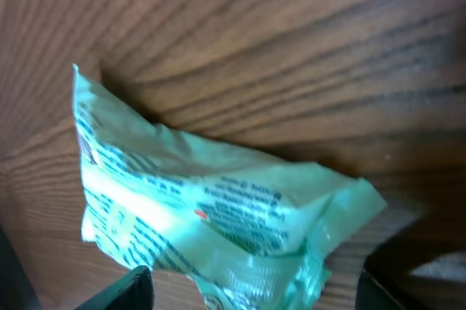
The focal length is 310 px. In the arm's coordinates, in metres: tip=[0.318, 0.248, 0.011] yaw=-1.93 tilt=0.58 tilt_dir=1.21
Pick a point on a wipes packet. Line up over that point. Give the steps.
Wipes packet: at (224, 215)
Where the gripper would land: (252, 283)
Gap right in the image ≈ -0.008 m
Gap up in the image ≈ 0.023 m
Image right, in the arm's axes = (cos(yaw), sin(yaw)) = (cos(-1.93), sin(-1.93)) = (-0.352, -0.936)
Image up, in the arm's axes = (-sin(yaw), cos(yaw)) = (0.936, -0.352)
Move = gap right × image right + gap up × image up = -0.008 × (-0.352, -0.936) + 0.023 × (0.936, -0.352) = (0.024, -0.001) m
Target = tip + move = (0.318, 0.248) + (0.024, -0.001) = (0.342, 0.247) m
Distance to move = √(0.024² + (-0.001)²) = 0.024 m
Lined up already (within 0.02 m)? 0.024 ≥ 0.02, so no
